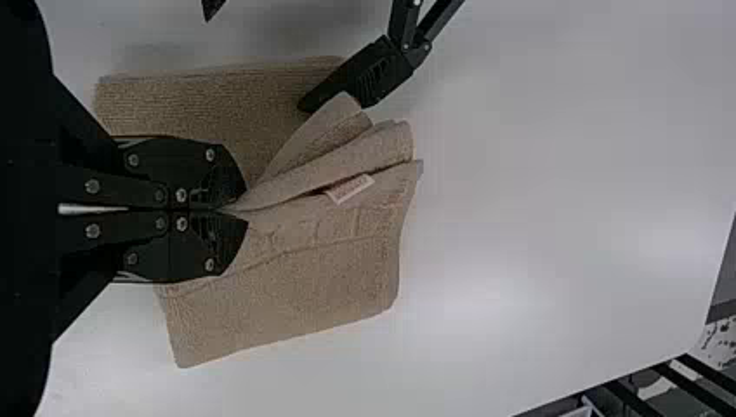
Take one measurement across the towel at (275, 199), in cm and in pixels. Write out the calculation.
Physical span ≈ 21.2 cm
Endpoints: (239, 68), (312, 331)
Span in pixels = √((312 - 239)² + (331 - 68)²) = 273 px
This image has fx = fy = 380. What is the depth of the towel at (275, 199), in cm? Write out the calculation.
Distance from the camera = focal length · physical span / span in pixels = 380 · 21.2 / 273 = 29.5 cm
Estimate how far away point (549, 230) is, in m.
0.41
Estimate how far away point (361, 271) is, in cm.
31.7
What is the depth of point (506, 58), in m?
0.34
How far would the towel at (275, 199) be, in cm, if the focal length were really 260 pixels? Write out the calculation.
Distance from the camera = focal length · physical span / span in pixels = 260 · 21.2 / 273 = 20.2 cm
